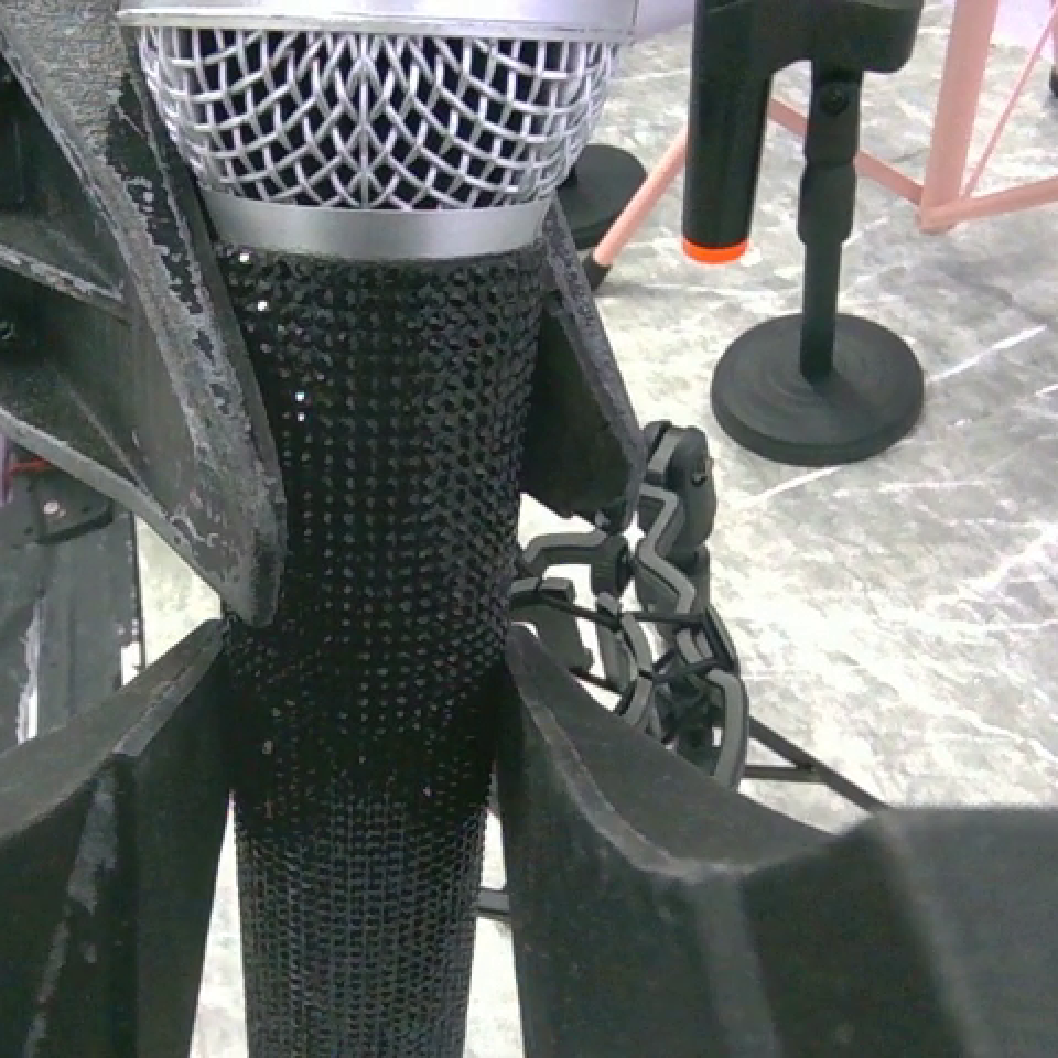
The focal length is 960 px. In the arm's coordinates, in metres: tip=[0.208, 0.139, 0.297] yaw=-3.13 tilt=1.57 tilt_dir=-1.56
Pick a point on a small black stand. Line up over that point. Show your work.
Small black stand: at (814, 395)
Where the gripper would land: (363, 644)
Gap right in the picture ≈ 0.166 m
Gap up in the picture ≈ 0.303 m
Picture right, in the arm's axes = (cos(yaw), sin(yaw)) = (cos(-3.13), sin(-3.13)) = (-1.000, -0.012)
Picture up, in the arm's axes = (-sin(yaw), cos(yaw)) = (0.012, -1.000)
Move = gap right × picture right + gap up × picture up = 0.166 × (-1.000, -0.012) + 0.303 × (0.012, -1.000) = (-0.162, -0.305) m
Target = tip + move = (0.208, 0.139) + (-0.162, -0.305) = (0.046, -0.166) m
Distance to move = √((-0.162)² + (-0.305)²) = 0.345 m
Lined up before moving (within 0.02 m)? 0.345 ≥ 0.02, so no
